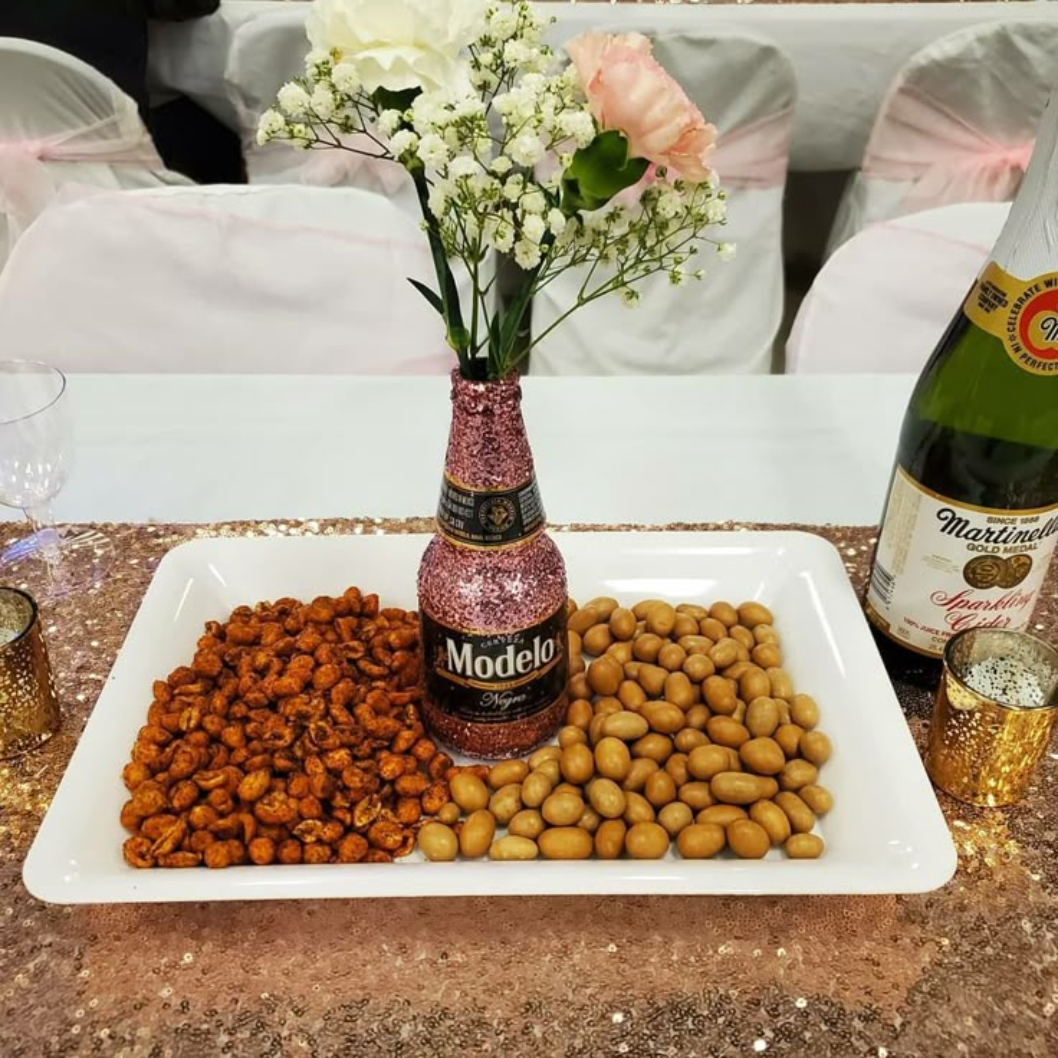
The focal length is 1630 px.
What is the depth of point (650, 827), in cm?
72.5
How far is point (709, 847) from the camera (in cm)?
72.1
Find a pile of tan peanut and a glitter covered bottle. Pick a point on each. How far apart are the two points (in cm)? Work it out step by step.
Pile of tan peanut: pixel (656, 748), depth ≈ 76.8 cm
Glitter covered bottle: pixel (490, 587), depth ≈ 73.8 cm
Gap across the image ≈ 10.9 cm
Depth gap = 76.8 − 73.8 = 3.0 cm
Total distance = √(gap across the image² + depth gap²) = √(10.9² + 3.0²) = 11.3 cm
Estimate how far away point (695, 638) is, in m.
0.830
